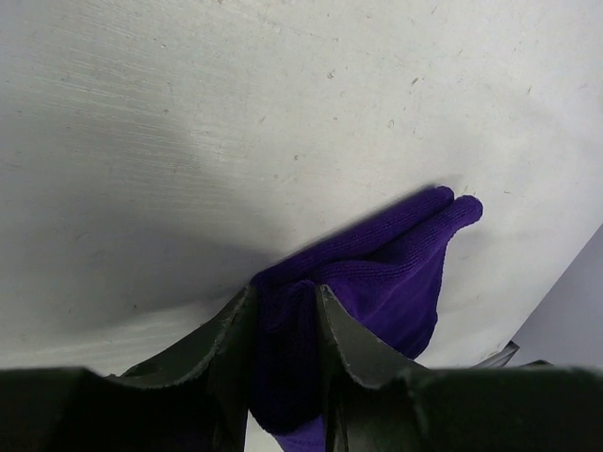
<question>Let me know the depth of the surface at <222, 380>.
A) 27 millimeters B) 46 millimeters C) 79 millimeters D) 15 millimeters</question>
<answer>C)</answer>
<question>Next, the distance between the surface at <581, 147> and the surface at <294, 354>.
A) 311 millimeters B) 607 millimeters</question>
<answer>A)</answer>
<question>What's the camera depth reading for the surface at <343, 64>?
A) 61 millimeters B) 126 millimeters</question>
<answer>B)</answer>
<question>How far is the surface at <343, 64> from the surface at <183, 210>?
A) 19 millimeters B) 37 millimeters C) 74 millimeters</question>
<answer>C)</answer>
